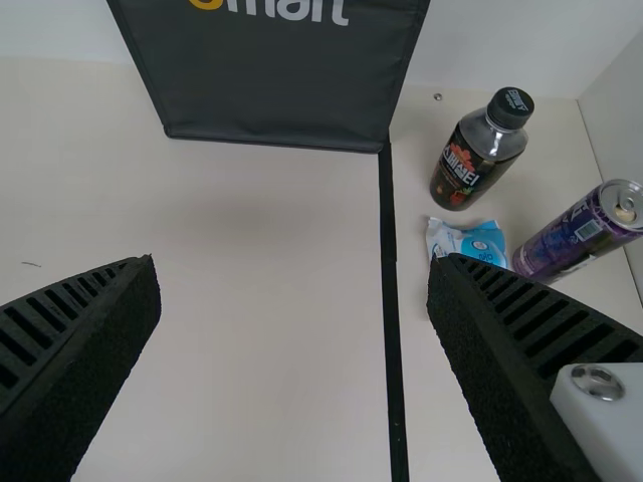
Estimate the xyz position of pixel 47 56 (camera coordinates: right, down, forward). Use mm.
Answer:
(-395, -264, 561)

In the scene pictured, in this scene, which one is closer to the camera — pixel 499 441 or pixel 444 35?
pixel 499 441

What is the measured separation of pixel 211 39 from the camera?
1.275 ft

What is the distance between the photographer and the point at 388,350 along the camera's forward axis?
42.7 cm

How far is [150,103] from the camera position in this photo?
21.25 inches

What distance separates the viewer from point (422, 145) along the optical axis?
21.72 inches

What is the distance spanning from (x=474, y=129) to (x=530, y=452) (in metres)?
0.396

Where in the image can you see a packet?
(470, 241)

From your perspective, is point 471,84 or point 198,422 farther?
point 471,84

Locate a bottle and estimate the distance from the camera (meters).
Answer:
(476,162), 0.415 meters

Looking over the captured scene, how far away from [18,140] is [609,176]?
0.790 m

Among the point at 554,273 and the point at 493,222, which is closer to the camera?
the point at 554,273

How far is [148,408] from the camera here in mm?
385

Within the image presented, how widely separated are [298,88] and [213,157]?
0.481 ft

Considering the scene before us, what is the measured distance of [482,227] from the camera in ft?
1.577

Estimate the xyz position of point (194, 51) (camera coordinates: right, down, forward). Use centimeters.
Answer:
(-13.1, -19.3, 40.1)

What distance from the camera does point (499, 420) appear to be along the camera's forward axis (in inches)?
2.80

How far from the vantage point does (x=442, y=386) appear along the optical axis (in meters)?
0.417

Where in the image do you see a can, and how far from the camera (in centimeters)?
(579,238), 38.1 centimeters

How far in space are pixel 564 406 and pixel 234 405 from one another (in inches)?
15.00
